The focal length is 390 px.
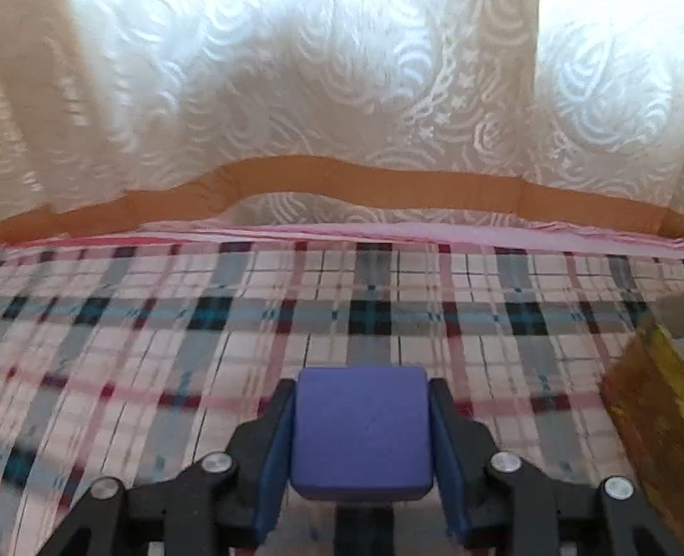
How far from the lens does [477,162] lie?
227mm

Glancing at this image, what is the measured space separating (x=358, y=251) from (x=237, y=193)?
10.4cm

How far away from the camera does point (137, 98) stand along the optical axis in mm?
193

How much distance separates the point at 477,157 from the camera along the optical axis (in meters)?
0.22

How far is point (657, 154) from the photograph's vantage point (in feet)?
0.64

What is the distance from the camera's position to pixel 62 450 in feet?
0.43

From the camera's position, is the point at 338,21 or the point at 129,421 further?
the point at 338,21

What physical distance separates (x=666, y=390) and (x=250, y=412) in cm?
17.1

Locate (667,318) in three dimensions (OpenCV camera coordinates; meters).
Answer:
(0.156, 0.018, 0.136)

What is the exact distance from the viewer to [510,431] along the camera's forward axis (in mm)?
141

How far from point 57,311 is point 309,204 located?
0.626ft

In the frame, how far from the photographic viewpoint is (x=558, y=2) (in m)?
0.15

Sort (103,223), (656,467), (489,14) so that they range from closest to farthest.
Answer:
(656,467), (489,14), (103,223)

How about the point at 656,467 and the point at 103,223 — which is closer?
the point at 656,467

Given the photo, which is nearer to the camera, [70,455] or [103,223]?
[70,455]

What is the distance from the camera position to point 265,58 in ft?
0.69

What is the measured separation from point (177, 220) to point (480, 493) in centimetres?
25.1

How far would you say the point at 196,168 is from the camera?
24.1cm

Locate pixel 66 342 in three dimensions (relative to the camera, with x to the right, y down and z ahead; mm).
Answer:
(-162, 35, 182)

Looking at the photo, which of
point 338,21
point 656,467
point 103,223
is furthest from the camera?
point 103,223

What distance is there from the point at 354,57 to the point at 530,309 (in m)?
0.17

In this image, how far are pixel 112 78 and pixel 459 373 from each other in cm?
25.1

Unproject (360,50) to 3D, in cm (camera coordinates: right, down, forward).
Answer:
(0.9, -12.7, 18.9)
